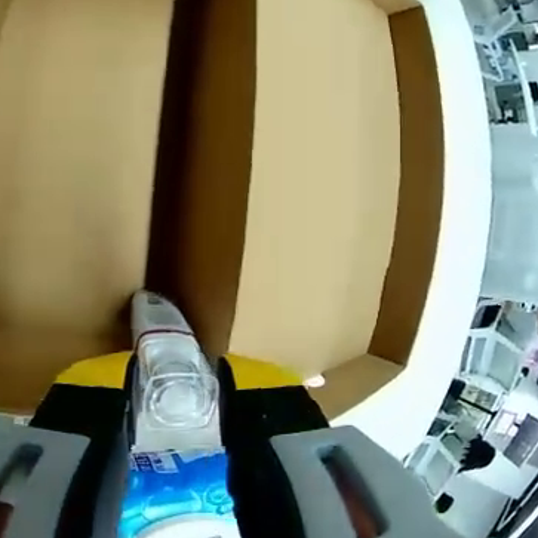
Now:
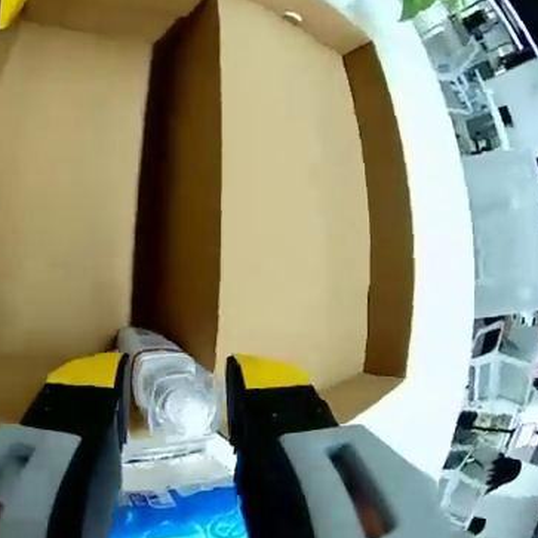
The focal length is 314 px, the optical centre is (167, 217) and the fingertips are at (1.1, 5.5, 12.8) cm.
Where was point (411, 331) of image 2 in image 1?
[421, 319]
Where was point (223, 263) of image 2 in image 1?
[247, 239]
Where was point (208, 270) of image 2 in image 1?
[230, 243]
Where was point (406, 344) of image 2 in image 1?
[414, 332]
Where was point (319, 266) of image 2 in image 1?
[347, 245]
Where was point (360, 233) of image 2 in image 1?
[388, 207]
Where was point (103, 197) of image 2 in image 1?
[120, 148]
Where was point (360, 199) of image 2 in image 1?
[393, 172]
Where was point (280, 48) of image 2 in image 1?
[323, 0]
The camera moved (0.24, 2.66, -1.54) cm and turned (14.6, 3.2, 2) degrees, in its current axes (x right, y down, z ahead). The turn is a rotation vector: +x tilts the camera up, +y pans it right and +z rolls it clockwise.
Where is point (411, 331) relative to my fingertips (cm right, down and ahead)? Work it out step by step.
Match in image 1: (421, 319)
Lens distortion: noticeable, but triangulation still works here
With the camera's turn undone = (421, 319) rotated by (-14.6, -3.2, -2) degrees = (426, 400)
Parallax in y = 400 - 331 = 69 px
Pixels from centre = 400 - 217 = 183 px
Depth = (focal length × move down - pixels from centre × move ahead) / parallax = (314 × 2.66 - 183 × (-1.54)) / 69 = (835.24 - (-281.82)) / 69 = 1117.06 / 69 = 16.2 cm
Right of the camera ≈ 17.4 cm
Down from the camera ≈ 8.1 cm
From the fingertips = (right, down, depth) - fingertips = (17.4, 8.1, 16.2) - (1.1, 5.5, 12.8) = (16.3, 2.6, 3.4) cm
Between the fingers? no
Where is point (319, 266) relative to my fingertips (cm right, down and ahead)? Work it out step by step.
Match in image 1: (347, 245)
Lens distortion: noticeable, but triangulation still works here
With the camera's turn undone = (347, 245) rotated by (-14.6, -3.2, -2) degrees = (336, 321)
Parallax in y = 321 - 266 = 55 px
Pixels from centre = 321 - 217 = 104 px
Depth = (focal length × move down - pixels from centre × move ahead) / parallax = (314 × 2.66 - 104 × (-1.54)) / 55 = (835.24 - (-160.16)) / 55 = 995.4 / 55 = 18.1 cm
Right of the camera ≈ 9.7 cm
Down from the camera ≈ 3.1 cm
From the fingertips = (right, down, depth) - fingertips = (9.7, 3.1, 18.1) - (1.1, 5.5, 12.8) = (8.6, -2.4, 5.3) cm
Between the fingers? no
